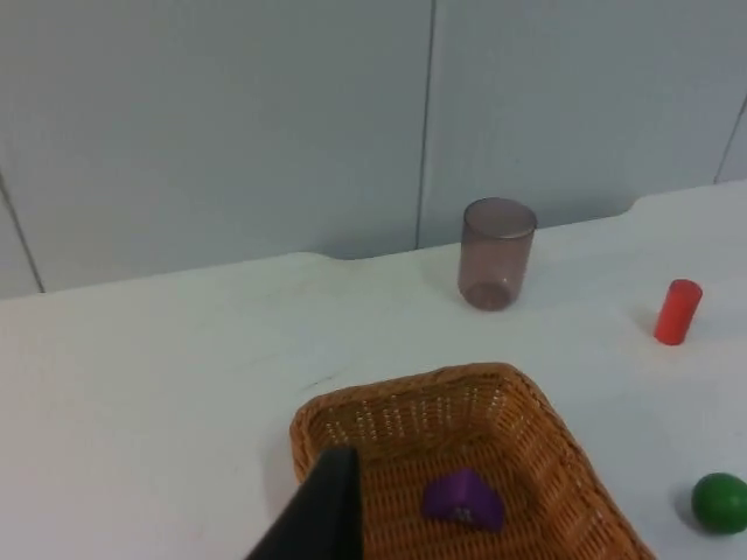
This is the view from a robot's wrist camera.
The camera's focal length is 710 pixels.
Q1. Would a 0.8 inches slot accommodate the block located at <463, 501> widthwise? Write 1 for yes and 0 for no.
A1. 0

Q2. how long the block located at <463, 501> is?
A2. It measures roughly 2.4 inches.

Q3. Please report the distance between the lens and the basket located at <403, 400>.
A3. I'd estimate 22.5 inches.

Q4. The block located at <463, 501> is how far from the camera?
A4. Somewhere near 20.6 inches.

